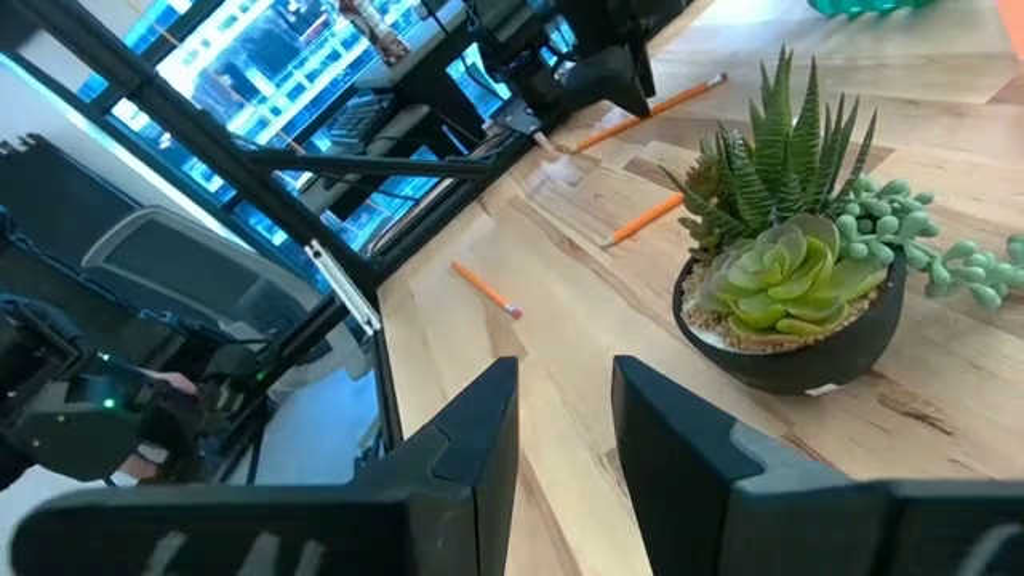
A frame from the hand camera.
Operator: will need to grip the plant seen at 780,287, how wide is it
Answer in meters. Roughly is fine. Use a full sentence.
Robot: From the image, the width of the plant seen at 780,287 is estimated at 0.06 meters.
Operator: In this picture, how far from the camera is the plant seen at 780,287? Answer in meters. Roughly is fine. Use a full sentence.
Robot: In camera coordinates, the plant seen at 780,287 has a depth of 0.22 meters.
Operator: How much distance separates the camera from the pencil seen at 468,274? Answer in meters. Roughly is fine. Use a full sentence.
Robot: The z-distance from the camera to the pencil seen at 468,274 is 0.57 meters.
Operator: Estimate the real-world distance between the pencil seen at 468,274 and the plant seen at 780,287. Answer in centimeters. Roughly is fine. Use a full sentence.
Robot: Between the pencil seen at 468,274 and the plant seen at 780,287, the distance is 40 centimeters.
